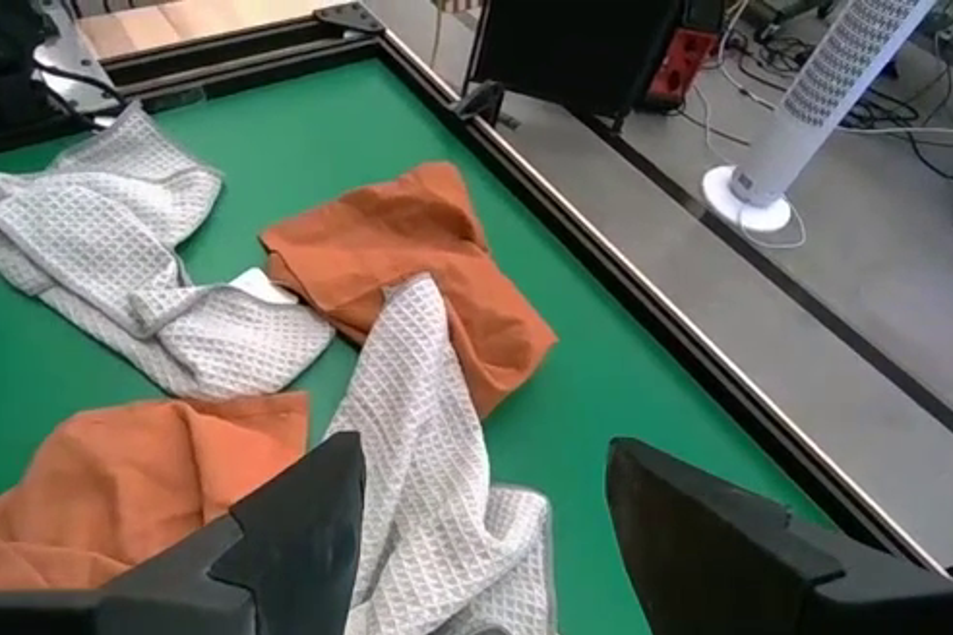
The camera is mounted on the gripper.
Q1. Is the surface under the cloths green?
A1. Yes, the surface under the cloths is green.

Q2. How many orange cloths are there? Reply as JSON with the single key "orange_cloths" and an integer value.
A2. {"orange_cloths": 2}

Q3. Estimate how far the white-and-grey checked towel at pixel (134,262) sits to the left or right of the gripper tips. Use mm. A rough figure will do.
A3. 238 left

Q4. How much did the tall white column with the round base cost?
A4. The photo can't show its price.

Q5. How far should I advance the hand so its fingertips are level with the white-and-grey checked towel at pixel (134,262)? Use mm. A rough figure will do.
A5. 368

